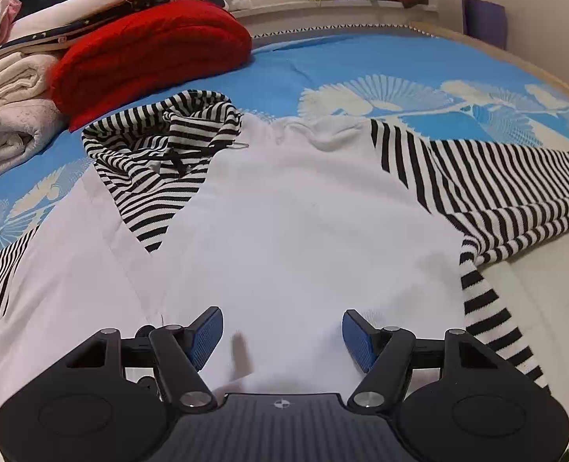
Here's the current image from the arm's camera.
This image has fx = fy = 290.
<question>The surface at (x=384, y=213) from the surface at (x=127, y=125), distance in centimeters? Number only.</question>
<answer>37.5</answer>
<question>The surface at (x=161, y=136) from the surface at (x=209, y=193), distance in centimeters? Number only.</question>
<answer>17.7</answer>
<question>The surface at (x=333, y=158) from the surface at (x=102, y=231), distance in centimeters? Number only.</question>
<answer>23.1</answer>
<question>Is the surface at (x=102, y=231) at less than 10 centimeters from the camera?</question>
<answer>No</answer>
<question>Given the surface at (x=384, y=213) and the surface at (x=127, y=125), return the one closer to the camera.</question>
<answer>surface at (x=384, y=213)</answer>
